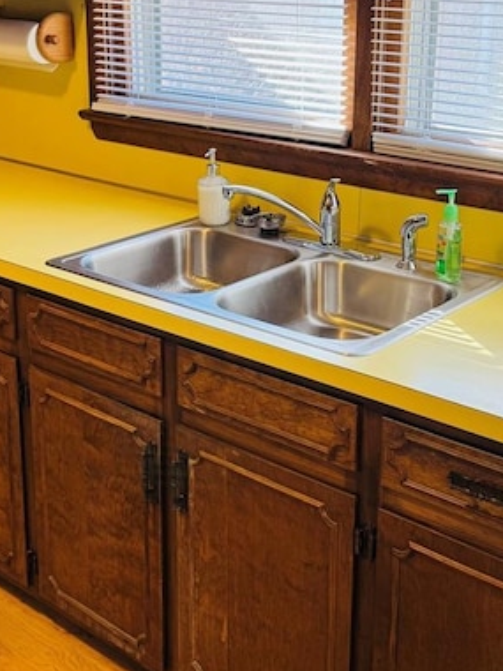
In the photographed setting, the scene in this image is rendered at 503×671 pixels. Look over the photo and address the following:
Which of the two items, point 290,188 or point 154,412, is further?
point 290,188

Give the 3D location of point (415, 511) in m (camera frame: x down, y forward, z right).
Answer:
(0.28, 1.77, 0.27)

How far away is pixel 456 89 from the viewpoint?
2223mm

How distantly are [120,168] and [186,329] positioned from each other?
1046mm

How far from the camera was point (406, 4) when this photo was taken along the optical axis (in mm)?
2237

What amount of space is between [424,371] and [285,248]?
2.40ft

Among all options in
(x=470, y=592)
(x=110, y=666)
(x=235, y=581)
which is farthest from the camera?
(x=110, y=666)

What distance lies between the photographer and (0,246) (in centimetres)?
242

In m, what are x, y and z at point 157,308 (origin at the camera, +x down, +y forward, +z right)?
(-0.05, 2.05, -0.18)

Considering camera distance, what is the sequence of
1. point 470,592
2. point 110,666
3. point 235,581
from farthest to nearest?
point 110,666 → point 235,581 → point 470,592

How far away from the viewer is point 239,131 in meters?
2.62

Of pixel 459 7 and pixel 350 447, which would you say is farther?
pixel 459 7

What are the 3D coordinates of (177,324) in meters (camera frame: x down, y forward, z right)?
(-0.02, 2.01, -0.14)

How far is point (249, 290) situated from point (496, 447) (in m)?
0.74

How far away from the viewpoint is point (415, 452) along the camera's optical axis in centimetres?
174

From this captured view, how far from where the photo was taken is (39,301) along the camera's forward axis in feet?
7.50

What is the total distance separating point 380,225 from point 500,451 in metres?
0.88

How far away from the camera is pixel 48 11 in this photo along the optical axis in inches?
115

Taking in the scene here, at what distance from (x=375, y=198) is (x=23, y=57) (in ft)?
3.68

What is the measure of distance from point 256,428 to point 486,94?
0.85 metres

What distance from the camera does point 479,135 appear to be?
221 centimetres

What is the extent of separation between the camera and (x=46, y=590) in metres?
2.57
